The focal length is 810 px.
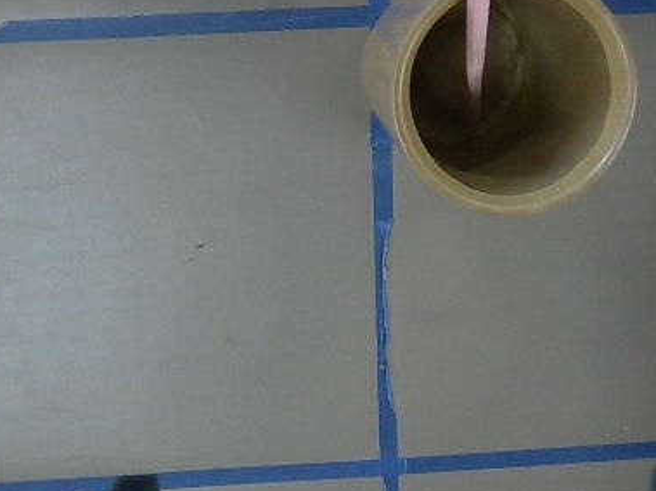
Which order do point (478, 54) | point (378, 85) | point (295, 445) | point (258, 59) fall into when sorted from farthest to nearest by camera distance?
point (295, 445) > point (258, 59) > point (378, 85) > point (478, 54)

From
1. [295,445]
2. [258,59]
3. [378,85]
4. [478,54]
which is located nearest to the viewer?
[478,54]

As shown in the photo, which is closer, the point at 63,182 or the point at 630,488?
the point at 63,182

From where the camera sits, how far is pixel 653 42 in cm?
38.2

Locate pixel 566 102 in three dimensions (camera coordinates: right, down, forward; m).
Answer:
(0.094, -0.056, 0.314)

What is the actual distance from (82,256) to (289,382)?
0.407 ft

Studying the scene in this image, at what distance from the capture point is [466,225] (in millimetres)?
405

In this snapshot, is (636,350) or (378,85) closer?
(378,85)

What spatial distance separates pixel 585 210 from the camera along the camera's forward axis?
0.404 meters

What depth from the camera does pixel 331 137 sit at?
390 millimetres

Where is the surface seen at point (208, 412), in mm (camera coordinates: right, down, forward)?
(-63, 87, 429)

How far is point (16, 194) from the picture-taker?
0.394m

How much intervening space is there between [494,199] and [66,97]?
217 millimetres

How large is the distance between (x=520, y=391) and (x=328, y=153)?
0.165 meters

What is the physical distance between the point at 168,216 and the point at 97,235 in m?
0.036

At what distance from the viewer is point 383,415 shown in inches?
17.05

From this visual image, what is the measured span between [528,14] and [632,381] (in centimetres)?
21.5

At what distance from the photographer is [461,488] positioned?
44.7 cm

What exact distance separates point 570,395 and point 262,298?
0.172 m

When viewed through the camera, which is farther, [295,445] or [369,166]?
[295,445]

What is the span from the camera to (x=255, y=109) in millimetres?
385

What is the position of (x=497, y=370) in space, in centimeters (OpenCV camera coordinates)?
(8.9, 6.6, 42.8)

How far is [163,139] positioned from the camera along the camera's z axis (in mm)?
388
